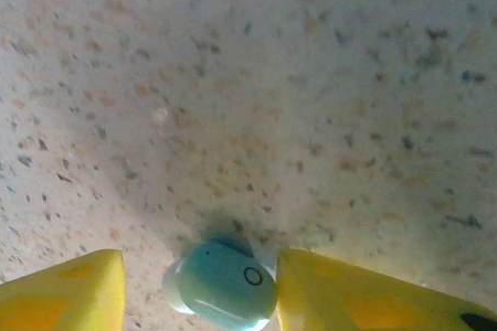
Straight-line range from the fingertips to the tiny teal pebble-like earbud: 0.3 inches.
